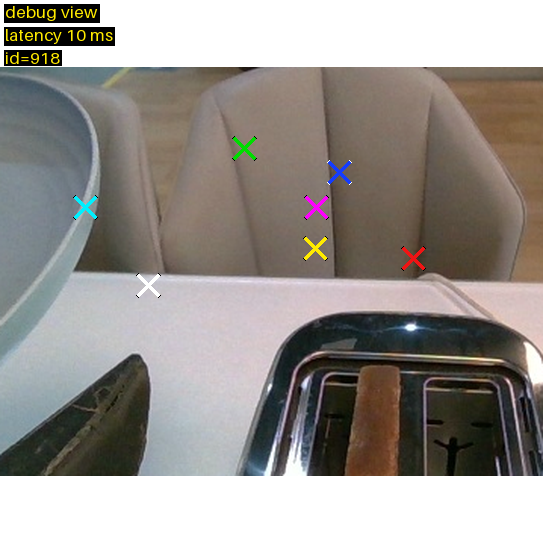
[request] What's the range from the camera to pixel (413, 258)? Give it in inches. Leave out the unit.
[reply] 34.9
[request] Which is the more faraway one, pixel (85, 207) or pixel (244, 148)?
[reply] pixel (244, 148)
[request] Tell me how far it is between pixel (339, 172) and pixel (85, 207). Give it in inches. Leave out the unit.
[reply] 27.0
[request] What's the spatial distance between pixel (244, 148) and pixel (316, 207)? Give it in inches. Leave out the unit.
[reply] 5.4
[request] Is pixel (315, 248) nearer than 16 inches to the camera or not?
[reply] No.
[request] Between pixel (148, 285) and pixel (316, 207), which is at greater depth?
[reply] pixel (316, 207)
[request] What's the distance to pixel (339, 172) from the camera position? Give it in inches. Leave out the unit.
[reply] 34.1
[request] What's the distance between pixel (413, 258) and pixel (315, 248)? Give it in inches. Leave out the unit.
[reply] 5.8
